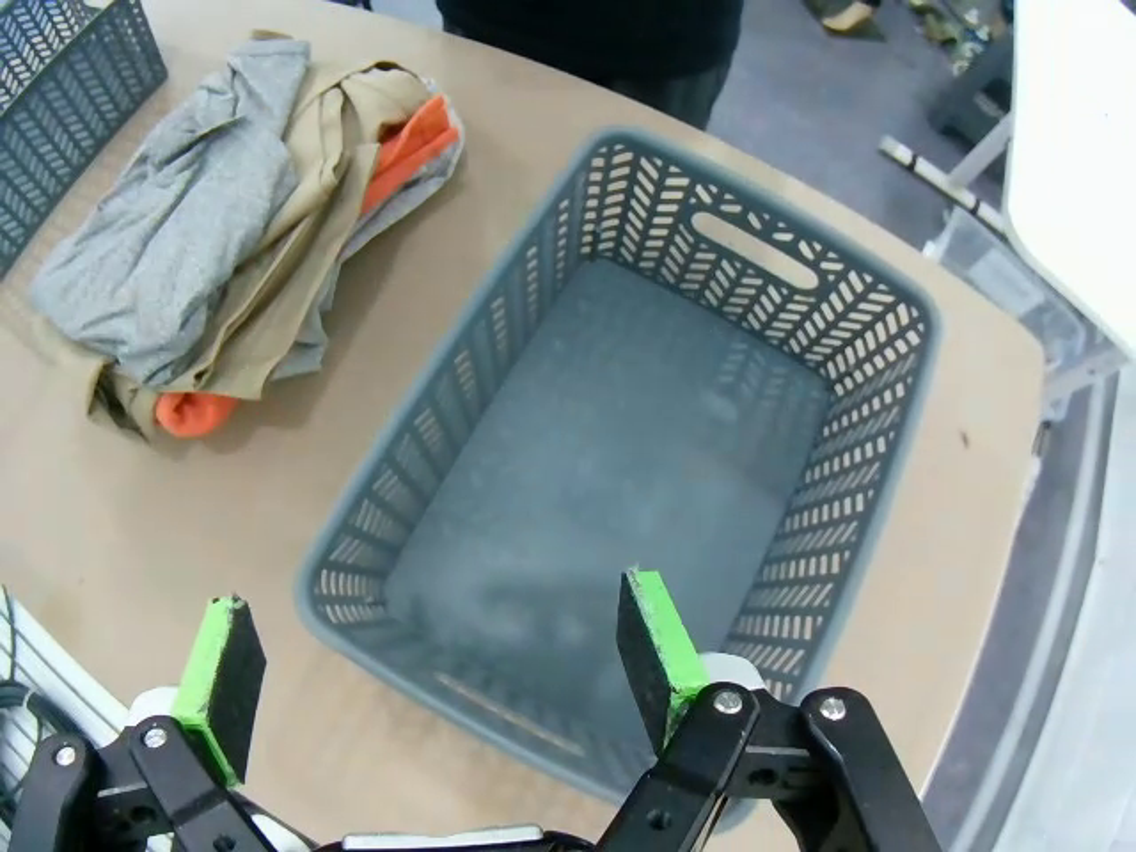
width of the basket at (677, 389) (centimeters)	22.1
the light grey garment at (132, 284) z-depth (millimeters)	302
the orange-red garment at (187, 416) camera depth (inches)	13.0
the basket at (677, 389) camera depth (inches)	16.6
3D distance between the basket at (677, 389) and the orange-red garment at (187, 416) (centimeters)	30.6
